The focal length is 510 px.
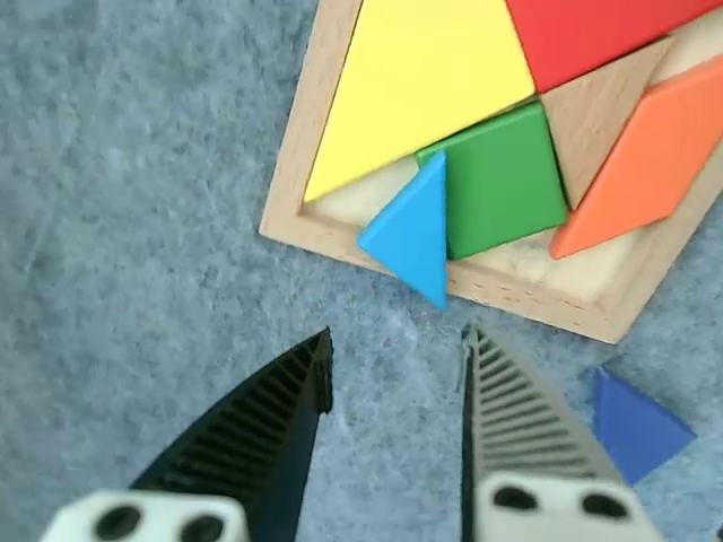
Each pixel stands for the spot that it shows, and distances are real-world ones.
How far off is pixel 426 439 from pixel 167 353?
0.328ft

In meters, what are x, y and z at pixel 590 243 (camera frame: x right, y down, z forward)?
(0.067, -0.009, 0.150)

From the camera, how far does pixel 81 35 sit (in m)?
0.136

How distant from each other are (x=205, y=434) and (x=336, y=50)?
95 mm

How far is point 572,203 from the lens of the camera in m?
0.146

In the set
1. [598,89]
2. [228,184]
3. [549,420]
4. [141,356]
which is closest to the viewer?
[549,420]

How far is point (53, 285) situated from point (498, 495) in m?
0.154

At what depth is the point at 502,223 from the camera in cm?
14.7

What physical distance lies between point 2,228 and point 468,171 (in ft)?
0.468

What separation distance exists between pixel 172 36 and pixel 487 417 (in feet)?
0.402

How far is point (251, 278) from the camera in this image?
16.6cm

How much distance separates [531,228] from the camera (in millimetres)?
148

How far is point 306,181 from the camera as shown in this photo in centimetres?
14.3

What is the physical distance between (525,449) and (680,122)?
4.06 inches

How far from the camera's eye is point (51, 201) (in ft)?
0.509

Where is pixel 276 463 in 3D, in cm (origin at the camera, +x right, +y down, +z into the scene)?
(-1.5, 3.3, 8.8)

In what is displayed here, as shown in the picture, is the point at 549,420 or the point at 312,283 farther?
the point at 312,283

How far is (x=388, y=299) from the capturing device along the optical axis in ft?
0.554

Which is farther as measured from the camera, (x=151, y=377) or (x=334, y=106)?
(x=151, y=377)

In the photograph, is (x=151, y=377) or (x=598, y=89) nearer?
(x=598, y=89)

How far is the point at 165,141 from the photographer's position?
5.80 inches

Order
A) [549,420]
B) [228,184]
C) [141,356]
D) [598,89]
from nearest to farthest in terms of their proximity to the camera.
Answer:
1. [549,420]
2. [598,89]
3. [228,184]
4. [141,356]

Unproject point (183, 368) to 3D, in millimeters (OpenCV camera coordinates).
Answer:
(-63, 34, 181)
